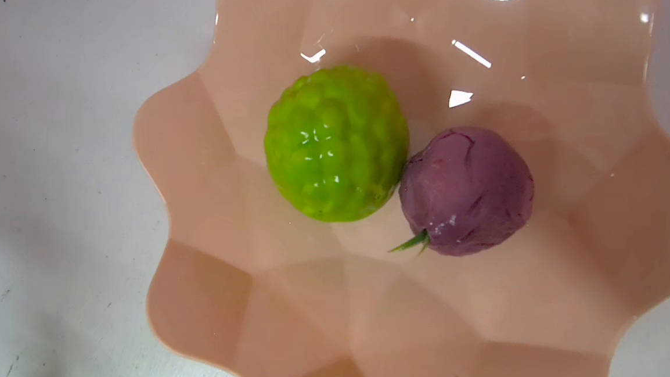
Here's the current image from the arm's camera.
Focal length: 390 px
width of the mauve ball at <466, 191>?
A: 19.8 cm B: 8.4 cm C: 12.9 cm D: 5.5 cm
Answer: D
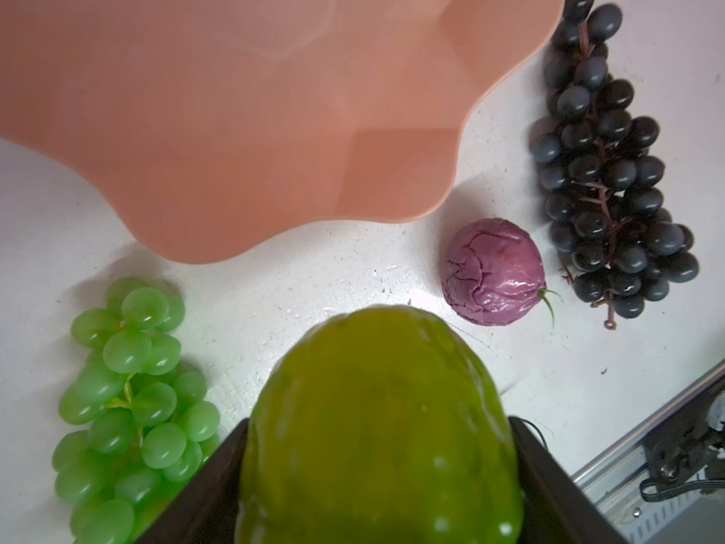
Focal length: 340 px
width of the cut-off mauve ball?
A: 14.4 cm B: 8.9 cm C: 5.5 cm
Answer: C
